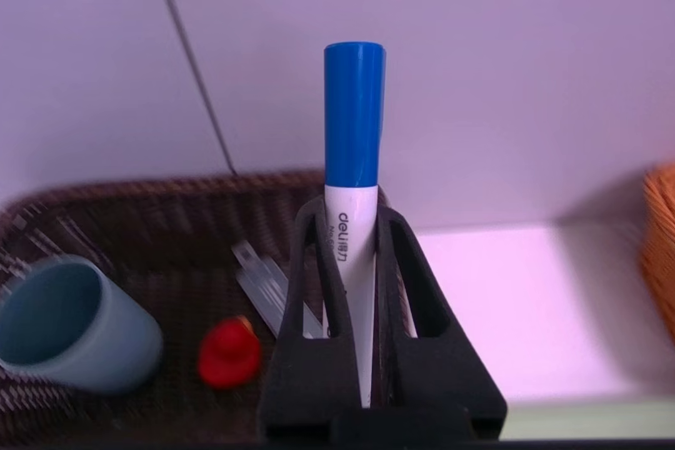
<question>Does a 4 centimeters opening suffice to grasp the small red toy across its width? Reply YES or NO.</question>
<answer>NO.</answer>
<question>In the actual world, the small red toy at <229, 358> is how far from the dark basket at <157, 230>?</question>
<answer>About 12.3 centimeters apart.</answer>
